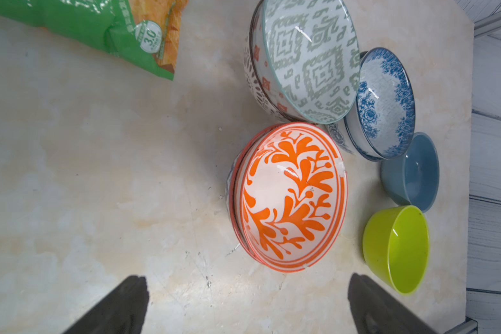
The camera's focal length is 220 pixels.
Input: From the wrist camera view, is the orange leaf-patterned bowl seen at (292, 203) on the gripper's left side?
A) No
B) Yes
Output: A
Input: Left/right offset of the blue-white floral bowl seen at (380, 125) with respect to the end effector?
A) left 17.9 cm
B) right 17.9 cm
Output: B
Input: In gripper-forward terms, how far away is the blue-white floral bowl seen at (380, 125) from the tips?
A) 20.0 cm
B) 11.3 cm
Output: A
Input: The orange leaf-patterned bowl seen at (292, 203) — how far ahead of the fingertips along the approach axis?
A) 6.0 cm
B) 20.7 cm
C) 11.2 cm
D) 3.2 cm
Output: C
